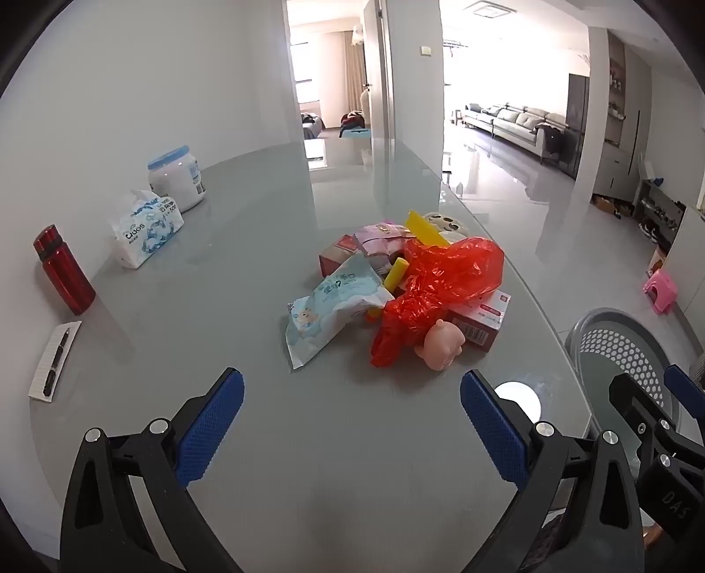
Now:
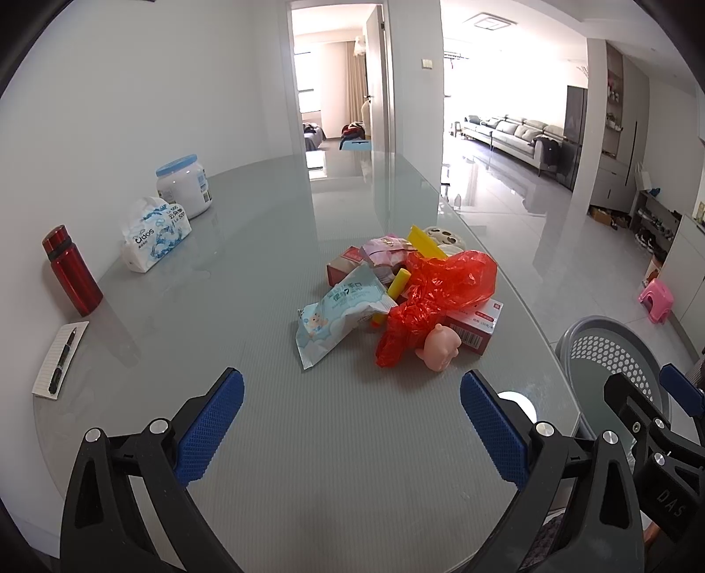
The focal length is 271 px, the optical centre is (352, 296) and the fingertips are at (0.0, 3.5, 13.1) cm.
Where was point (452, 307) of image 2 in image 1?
[455, 300]
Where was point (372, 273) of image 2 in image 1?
[367, 263]
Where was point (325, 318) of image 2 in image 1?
[315, 313]
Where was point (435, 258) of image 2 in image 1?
[435, 245]
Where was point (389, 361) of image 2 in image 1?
[385, 360]
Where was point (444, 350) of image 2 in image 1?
[446, 348]
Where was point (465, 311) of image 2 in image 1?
[469, 304]
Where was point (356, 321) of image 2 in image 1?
[349, 316]
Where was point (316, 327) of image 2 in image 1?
[306, 323]
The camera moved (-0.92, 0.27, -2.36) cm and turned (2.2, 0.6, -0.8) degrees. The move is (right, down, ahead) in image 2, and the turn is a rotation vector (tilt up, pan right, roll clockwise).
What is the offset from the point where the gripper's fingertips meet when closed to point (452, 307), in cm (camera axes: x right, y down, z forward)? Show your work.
Same point in image 1: (455, 300)
Lens distortion: small
With the camera's turn undone = (455, 300) rotated by (-2.2, -0.6, 0.8) degrees = (452, 312)
Parallax in y = 312 - 307 = 5 px, too small to triangulate
Depth ≈ 24.8 cm
Right of the camera ≈ 9.6 cm
Down from the camera ≈ 1.1 cm
Offset = (right, down, depth) - fingertips = (9.6, 1.1, 24.8) - (0.0, 3.5, 13.1) = (9.6, -2.4, 11.7) cm
Would the fingertips close on that exact spot? no
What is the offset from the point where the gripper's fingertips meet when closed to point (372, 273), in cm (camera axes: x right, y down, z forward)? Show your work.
Same point in image 1: (367, 263)
Lens distortion: small
With the camera's turn undone = (367, 263) rotated by (-2.2, -0.6, 0.8) degrees = (364, 274)
Parallax in x = 364 - 372 = -8 px, too small to triangulate
Depth ≈ 30.0 cm
Right of the camera = (x - centre x) × depth / focal length = (372 - 352) × 30.0 / 271 = 2.2 cm
Down from the camera = (y - centre y) × depth / focal length = (273 - 296) × 30.0 / 271 = -2.5 cm
Offset = (right, down, depth) - fingertips = (2.2, -2.5, 30.0) - (0.0, 3.5, 13.1) = (2.2, -6.0, 16.9) cm
Would the fingertips close on that exact spot? no
